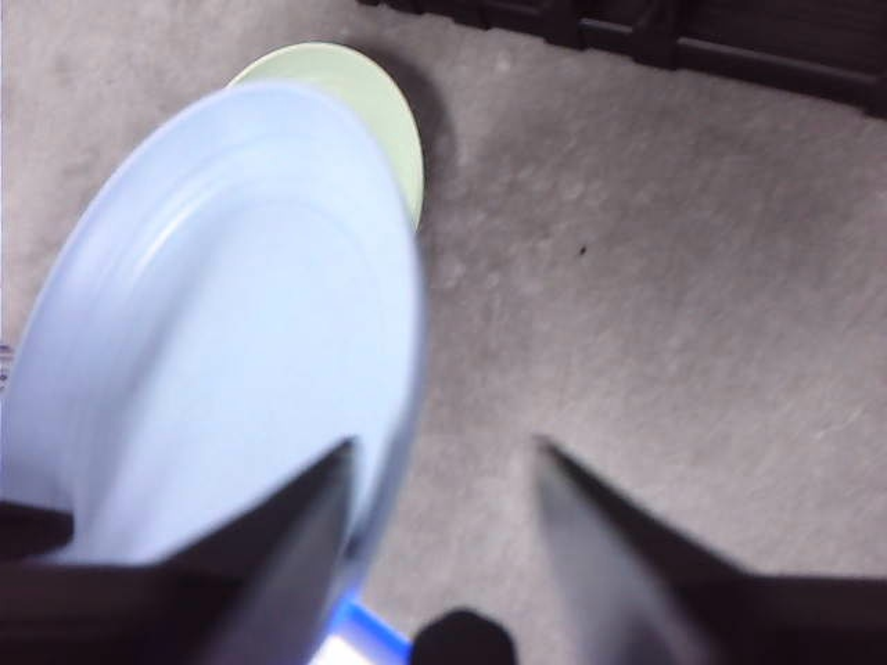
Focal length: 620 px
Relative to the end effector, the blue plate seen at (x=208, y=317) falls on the left.
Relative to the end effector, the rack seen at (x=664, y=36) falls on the right.
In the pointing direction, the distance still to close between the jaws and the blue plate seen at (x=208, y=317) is 8.8 cm.
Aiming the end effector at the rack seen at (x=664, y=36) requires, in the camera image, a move up.
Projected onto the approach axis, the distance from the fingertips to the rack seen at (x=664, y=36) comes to 24.0 cm.
